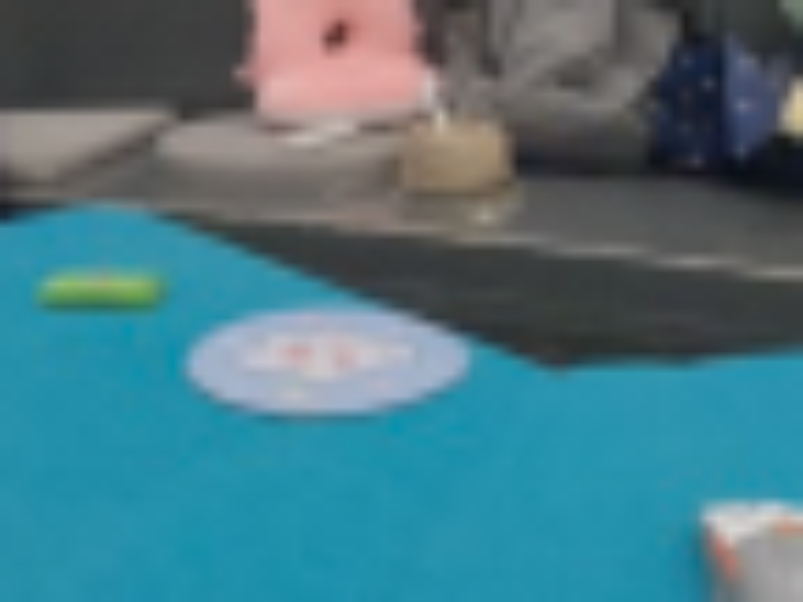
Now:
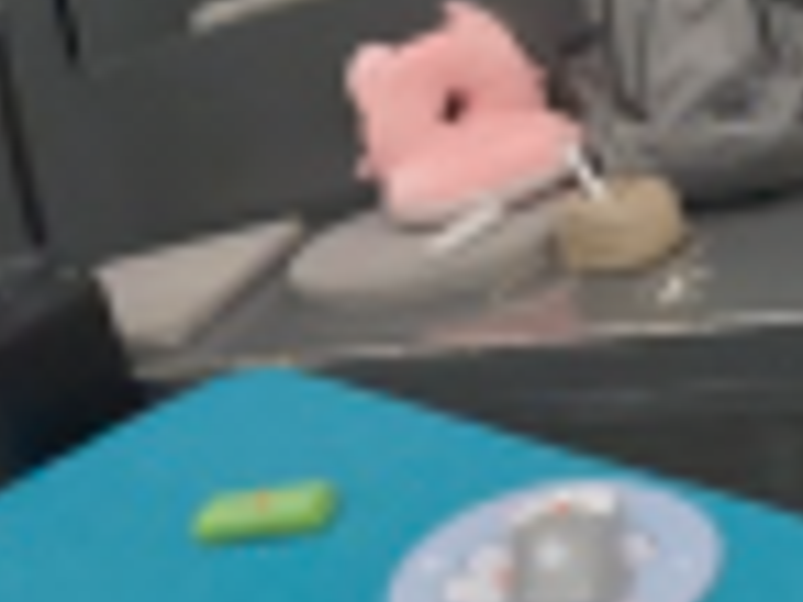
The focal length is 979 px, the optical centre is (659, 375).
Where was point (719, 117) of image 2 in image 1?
[562, 88]
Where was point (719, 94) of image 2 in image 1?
[567, 69]
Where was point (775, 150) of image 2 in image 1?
[604, 128]
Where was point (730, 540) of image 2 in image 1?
[474, 366]
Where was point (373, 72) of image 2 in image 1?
out of view
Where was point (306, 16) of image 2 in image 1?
out of view
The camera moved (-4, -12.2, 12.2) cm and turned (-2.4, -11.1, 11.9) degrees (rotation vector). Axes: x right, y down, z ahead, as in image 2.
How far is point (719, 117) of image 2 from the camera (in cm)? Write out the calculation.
Same point in image 1: (562, 88)
Lens distortion: too large to triangulate
Depth ≈ 120.1 cm
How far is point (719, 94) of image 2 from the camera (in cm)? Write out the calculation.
Same point in image 1: (567, 69)
Lens distortion: too large to triangulate
Depth ≈ 119.7 cm
